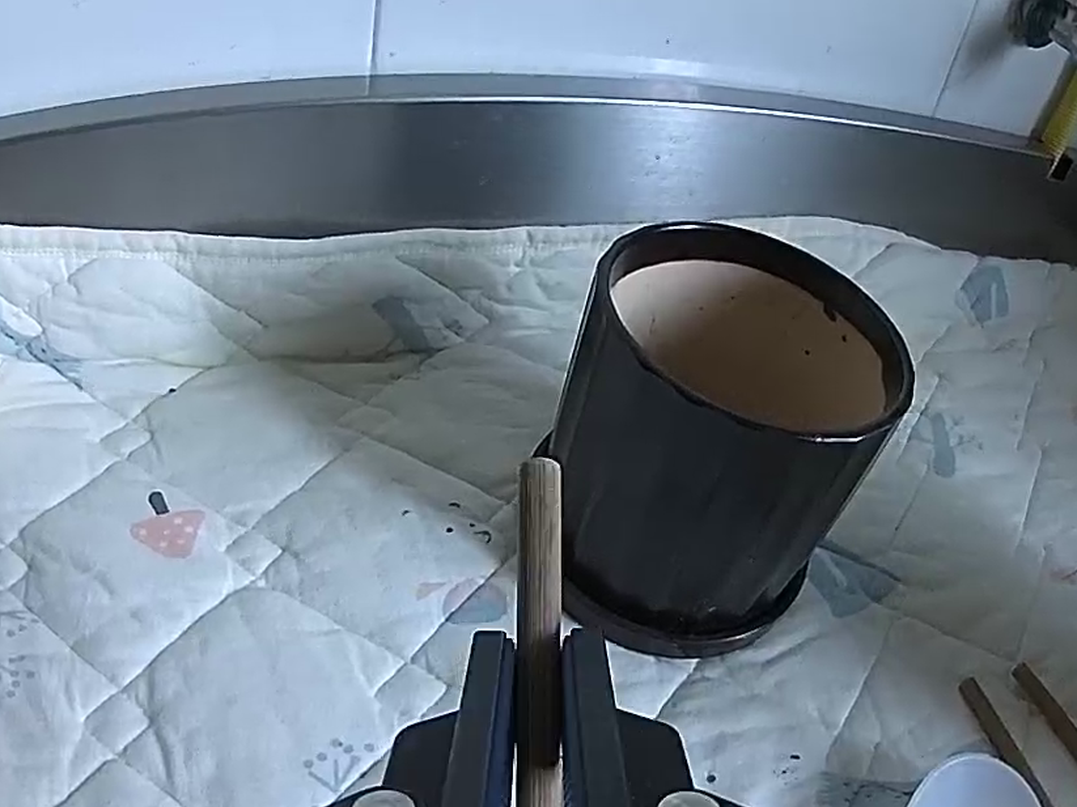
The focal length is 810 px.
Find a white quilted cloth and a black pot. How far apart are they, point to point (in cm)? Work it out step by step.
White quilted cloth: at (183, 529), depth ≈ 27.4 cm
Black pot: at (750, 369), depth ≈ 28.1 cm
Gap in the image plane ≈ 21.4 cm
Depth gap = 28.1 - 27.4 = 0.7 cm
Straight-line distance = sqrt(gap in the image plane^2 + depth gap^2) = sqrt(21.4^2 + 0.7^2) = 21.4 cm
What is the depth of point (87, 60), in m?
0.26
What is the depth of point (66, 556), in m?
0.26
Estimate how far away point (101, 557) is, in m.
0.26
